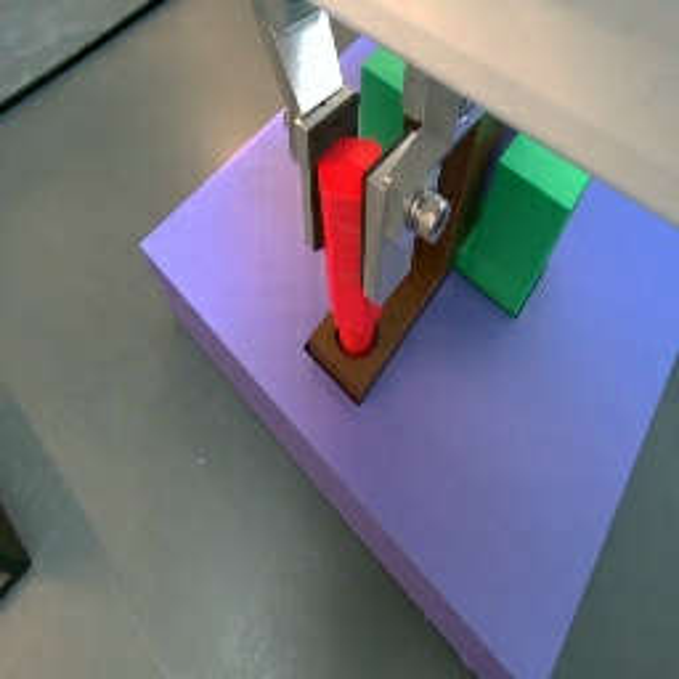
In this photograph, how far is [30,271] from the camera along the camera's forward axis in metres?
0.278

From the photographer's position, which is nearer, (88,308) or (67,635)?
(67,635)

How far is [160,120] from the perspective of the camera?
33.3cm

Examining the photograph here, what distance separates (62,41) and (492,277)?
391mm

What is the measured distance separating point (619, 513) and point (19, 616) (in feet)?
0.996

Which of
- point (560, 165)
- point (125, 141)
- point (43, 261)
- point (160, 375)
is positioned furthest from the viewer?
point (125, 141)

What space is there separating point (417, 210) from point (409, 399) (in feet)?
0.266

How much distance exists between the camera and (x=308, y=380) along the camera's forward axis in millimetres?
186

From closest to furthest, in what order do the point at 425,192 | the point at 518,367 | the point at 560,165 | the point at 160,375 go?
the point at 425,192, the point at 560,165, the point at 518,367, the point at 160,375

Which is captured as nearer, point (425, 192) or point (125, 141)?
point (425, 192)

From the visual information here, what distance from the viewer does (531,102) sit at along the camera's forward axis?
0.218 ft

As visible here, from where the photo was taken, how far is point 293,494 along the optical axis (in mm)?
220

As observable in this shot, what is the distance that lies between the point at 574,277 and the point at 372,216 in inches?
5.30

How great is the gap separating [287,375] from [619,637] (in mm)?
180

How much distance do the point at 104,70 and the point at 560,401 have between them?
0.401 meters

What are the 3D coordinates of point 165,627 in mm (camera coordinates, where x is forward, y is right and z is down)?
(197, -80, 104)

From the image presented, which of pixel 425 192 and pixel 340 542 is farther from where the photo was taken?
pixel 340 542

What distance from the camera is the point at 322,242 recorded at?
16.0cm

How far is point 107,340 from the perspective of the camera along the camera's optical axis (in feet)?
0.844

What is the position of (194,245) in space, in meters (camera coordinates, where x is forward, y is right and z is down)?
(0.215, -0.071, -0.037)

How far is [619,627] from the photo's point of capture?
0.194 m

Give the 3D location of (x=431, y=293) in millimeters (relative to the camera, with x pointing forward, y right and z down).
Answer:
(194, 46, -16)

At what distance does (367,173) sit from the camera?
12.2 cm
